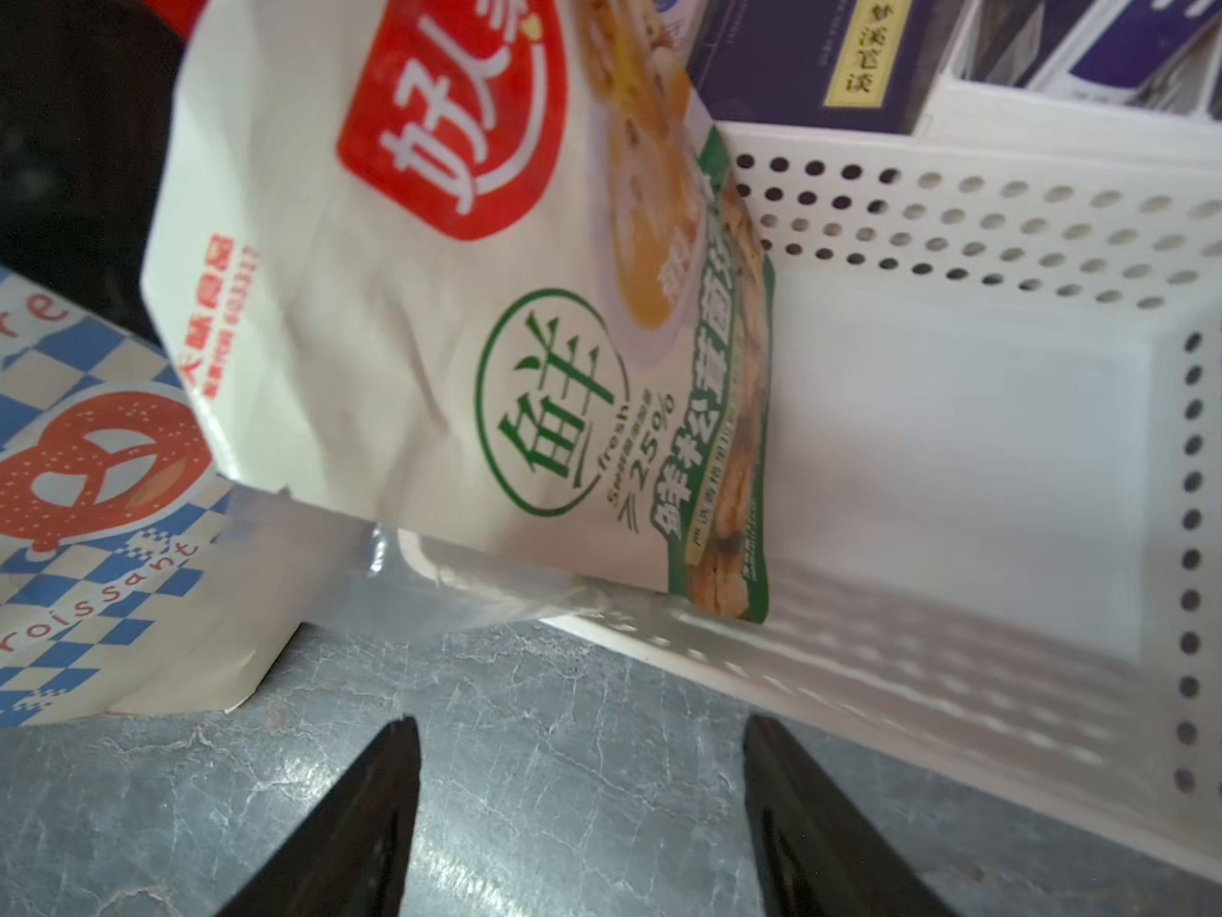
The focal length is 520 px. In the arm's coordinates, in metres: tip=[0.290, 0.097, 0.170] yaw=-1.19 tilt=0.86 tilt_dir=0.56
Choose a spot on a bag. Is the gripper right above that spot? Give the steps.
Bag: at (0, 497)
Spot straight below the gripper: (645, 705)
Gap right in the image ~ -0.127 m
Gap up in the image ~ 0.046 m
Image right, in the arm's axes = (cos(yaw), sin(yaw)) = (cos(-1.19), sin(-1.19)) = (0.372, -0.928)
Image up, in the arm's axes = (-sin(yaw), cos(yaw)) = (0.928, 0.372)
Move = gap right * image right + gap up * image up = -0.127 * (0.372, -0.928) + 0.046 * (0.928, 0.372) = (-0.005, 0.135) m
Goal = tip + move = (0.290, 0.097) + (-0.005, 0.135) = (0.285, 0.232) m
Length of the move = sqrt((-0.005)**2 + 0.135**2) = 0.135 m
Lined up (within 0.02 m)? 0.135 >= 0.02, so no
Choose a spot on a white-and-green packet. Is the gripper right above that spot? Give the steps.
White-and-green packet: at (483, 323)
Spot straight below the gripper: (645, 705)
Gap right in the image ~ -0.012 m
Gap up in the image ~ 0.069 m
Image right, in the arm's axes = (cos(yaw), sin(yaw)) = (cos(-1.19), sin(-1.19)) = (0.372, -0.928)
Image up, in the arm's axes = (-sin(yaw), cos(yaw)) = (0.928, 0.372)
Move = gap right * image right + gap up * image up = -0.012 * (0.372, -0.928) + 0.069 * (0.928, 0.372) = (0.060, 0.037) m
Goal = tip + move = (0.290, 0.097) + (0.060, 0.037) = (0.350, 0.134) m
Length of the move = sqrt(0.060**2 + 0.037**2) = 0.070 m
Lined up (within 0.02 m)? 0.070 >= 0.02, so no
